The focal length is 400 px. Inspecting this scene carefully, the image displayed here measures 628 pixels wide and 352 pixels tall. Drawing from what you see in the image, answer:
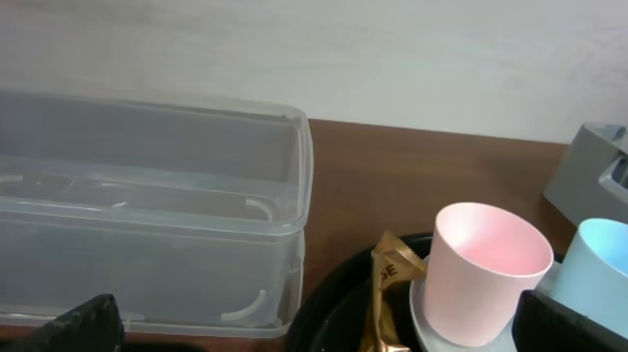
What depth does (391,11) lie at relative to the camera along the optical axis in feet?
1.832

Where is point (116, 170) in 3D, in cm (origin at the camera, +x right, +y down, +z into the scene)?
(-20.0, -0.6, 41.0)

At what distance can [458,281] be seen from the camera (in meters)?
0.264

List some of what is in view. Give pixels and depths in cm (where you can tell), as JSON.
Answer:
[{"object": "pink cup", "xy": [488, 272], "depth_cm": 24.6}, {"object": "wrapper", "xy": [385, 319], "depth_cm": 27.9}, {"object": "clear box", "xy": [109, 221]}]

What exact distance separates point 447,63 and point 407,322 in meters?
0.431

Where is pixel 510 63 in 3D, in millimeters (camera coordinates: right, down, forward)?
(303, -173, 610)

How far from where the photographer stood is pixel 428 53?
59.3cm

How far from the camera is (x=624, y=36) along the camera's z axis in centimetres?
59.9

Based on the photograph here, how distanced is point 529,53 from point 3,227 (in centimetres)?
66.5

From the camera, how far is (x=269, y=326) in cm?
28.9

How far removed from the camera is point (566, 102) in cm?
65.2

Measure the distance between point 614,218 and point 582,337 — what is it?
1.493 feet

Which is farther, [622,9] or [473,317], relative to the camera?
[622,9]

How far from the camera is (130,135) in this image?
389 mm

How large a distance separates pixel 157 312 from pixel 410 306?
0.184 metres

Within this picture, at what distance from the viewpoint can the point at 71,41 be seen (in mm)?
548

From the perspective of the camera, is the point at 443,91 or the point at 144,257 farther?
the point at 443,91

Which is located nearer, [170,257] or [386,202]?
[170,257]
